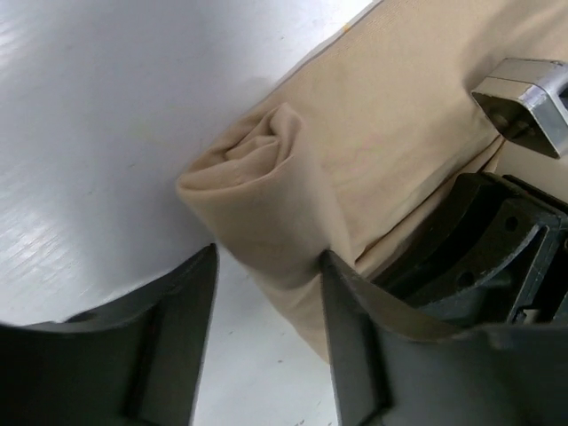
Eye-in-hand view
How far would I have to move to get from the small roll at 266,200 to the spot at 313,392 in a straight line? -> 19.4 centimetres
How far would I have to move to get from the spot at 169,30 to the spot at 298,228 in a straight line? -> 8.3 centimetres
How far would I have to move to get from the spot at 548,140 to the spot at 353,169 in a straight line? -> 9.1 centimetres
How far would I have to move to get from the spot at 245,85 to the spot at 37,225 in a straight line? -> 8.8 centimetres
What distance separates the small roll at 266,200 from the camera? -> 12.5 centimetres
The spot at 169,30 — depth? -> 11.1 centimetres
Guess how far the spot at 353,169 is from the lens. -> 17.1 centimetres
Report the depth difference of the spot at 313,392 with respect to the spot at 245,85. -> 12.6 centimetres
